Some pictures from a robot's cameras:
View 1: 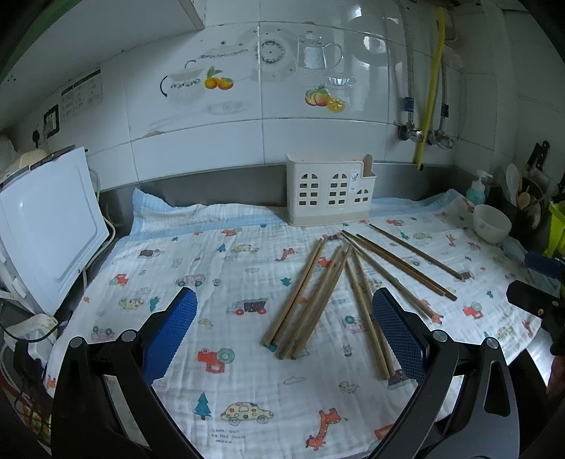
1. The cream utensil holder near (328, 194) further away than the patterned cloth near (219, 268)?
Yes
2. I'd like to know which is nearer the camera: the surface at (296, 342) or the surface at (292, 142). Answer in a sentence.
Looking at the surface at (296, 342) and the surface at (292, 142), the camera sits closer to the surface at (296, 342).
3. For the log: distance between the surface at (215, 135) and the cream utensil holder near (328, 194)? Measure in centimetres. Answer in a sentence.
The estimated distance from the cream utensil holder near (328, 194) to the surface at (215, 135) is 28.4 centimetres.
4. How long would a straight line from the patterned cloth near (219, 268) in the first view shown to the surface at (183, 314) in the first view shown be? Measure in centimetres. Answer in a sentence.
The vector from the patterned cloth near (219, 268) in the first view shown to the surface at (183, 314) in the first view shown has a length of 26.4 centimetres.
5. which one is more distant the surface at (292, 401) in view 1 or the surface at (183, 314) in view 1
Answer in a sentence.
Of the pair the surface at (292, 401) in view 1 and the surface at (183, 314) in view 1, the one farther out is the surface at (292, 401) in view 1.
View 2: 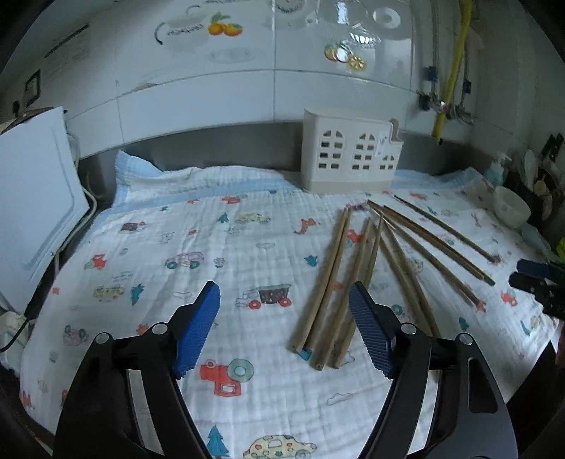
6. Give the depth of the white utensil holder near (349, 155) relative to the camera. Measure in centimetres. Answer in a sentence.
The depth of the white utensil holder near (349, 155) is 34.3 centimetres.
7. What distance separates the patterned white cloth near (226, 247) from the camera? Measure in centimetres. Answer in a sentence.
The distance from the camera to the patterned white cloth near (226, 247) is 26.7 centimetres.
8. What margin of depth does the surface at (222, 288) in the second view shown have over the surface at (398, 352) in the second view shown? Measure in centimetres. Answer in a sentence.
The distance from the camera to the surface at (222, 288) in the second view shown exceeds that to the surface at (398, 352) in the second view shown by 15.5 centimetres.
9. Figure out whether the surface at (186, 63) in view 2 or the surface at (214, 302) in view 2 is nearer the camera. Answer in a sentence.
Between the surface at (214, 302) in view 2 and the surface at (186, 63) in view 2, the one more in the foreground is the surface at (214, 302) in view 2.
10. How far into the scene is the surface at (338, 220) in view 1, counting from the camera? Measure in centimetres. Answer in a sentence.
From the lens, the surface at (338, 220) in view 1 is about 47.2 centimetres away.
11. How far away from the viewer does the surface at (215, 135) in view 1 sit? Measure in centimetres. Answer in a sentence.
The range from the camera to the surface at (215, 135) in view 1 is 44.6 centimetres.
